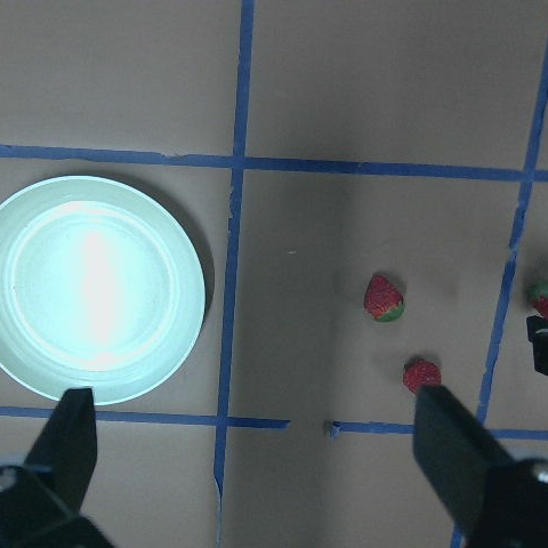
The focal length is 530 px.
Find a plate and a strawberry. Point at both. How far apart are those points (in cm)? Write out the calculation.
Plate: pixel (86, 279), depth: about 45.7 cm
Strawberry: pixel (383, 297), depth: about 44.1 cm
Difference in the image plane: about 25.0 cm
Depth difference = 45.7 - 44.1 = 1.6 cm
Total distance = sqrt(difference in the image plane^2 + depth difference^2) = sqrt(25.0^2 + 1.6^2) = 25.1 cm
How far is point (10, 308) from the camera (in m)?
0.46
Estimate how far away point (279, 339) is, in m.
0.47
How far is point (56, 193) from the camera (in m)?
0.43
